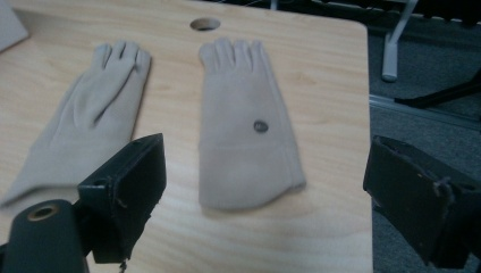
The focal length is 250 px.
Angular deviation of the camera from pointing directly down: 41 degrees
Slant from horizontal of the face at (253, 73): 16 degrees
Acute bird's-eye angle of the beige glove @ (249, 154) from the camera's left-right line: 84 degrees
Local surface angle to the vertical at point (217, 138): 83 degrees
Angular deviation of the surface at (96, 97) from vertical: 78 degrees
